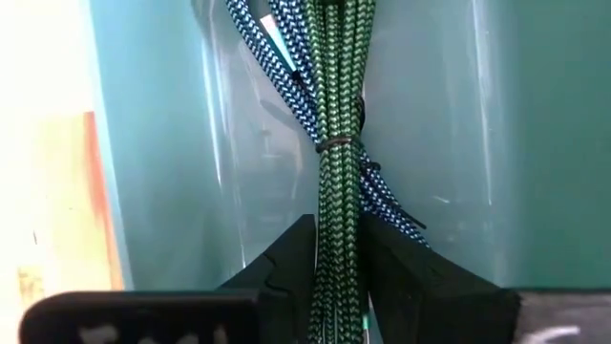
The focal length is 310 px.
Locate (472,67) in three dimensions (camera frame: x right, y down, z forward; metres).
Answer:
(0.060, -0.039, 0.115)

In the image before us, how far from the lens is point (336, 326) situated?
0.302 ft

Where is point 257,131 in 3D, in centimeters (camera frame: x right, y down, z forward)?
(-2.2, -1.6, 12.4)

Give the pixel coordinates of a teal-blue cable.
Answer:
(277, 57)

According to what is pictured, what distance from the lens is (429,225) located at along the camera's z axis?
0.395 ft

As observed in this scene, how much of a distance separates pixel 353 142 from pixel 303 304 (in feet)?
0.170

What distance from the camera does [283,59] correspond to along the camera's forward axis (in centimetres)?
10.9

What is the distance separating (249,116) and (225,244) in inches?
2.11

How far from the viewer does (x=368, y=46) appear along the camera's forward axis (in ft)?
0.344

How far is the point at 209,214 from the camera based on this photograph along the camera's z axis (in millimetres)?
121

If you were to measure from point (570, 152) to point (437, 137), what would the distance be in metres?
0.045

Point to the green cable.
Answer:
(333, 96)

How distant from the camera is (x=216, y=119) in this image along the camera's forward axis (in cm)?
12.5

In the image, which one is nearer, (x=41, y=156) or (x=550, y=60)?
(x=550, y=60)

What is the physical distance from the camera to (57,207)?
14.3cm

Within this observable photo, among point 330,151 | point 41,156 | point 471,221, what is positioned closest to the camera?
point 330,151

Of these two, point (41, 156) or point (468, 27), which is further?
point (41, 156)

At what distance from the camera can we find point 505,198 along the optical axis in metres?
0.118

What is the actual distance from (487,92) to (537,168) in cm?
3.4
